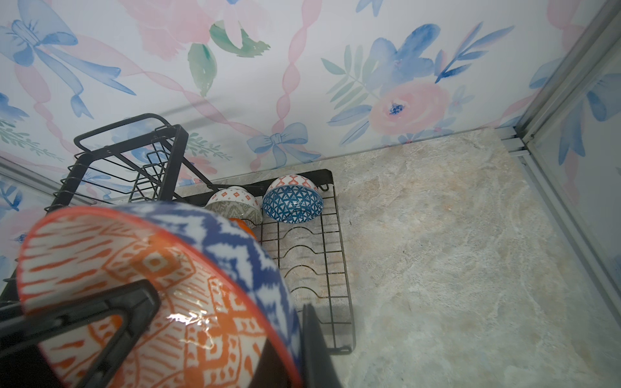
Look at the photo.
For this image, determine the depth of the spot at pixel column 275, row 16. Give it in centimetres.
30.6
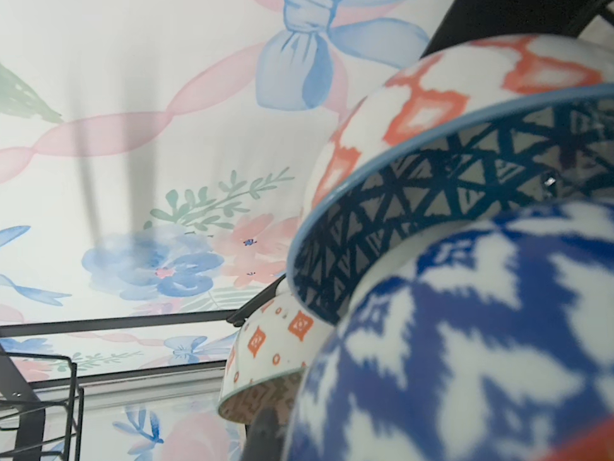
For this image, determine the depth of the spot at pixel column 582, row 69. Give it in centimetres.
8.2
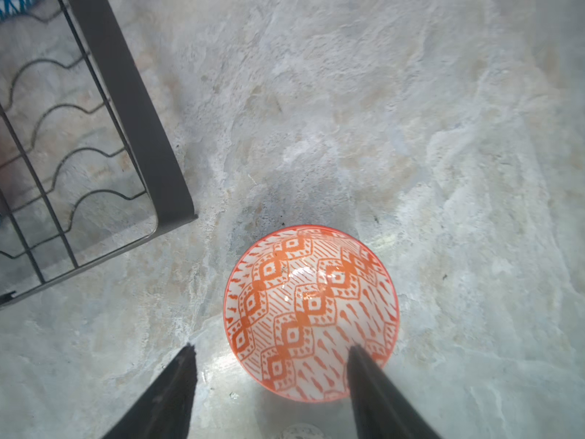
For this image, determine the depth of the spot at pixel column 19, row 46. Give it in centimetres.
18.0
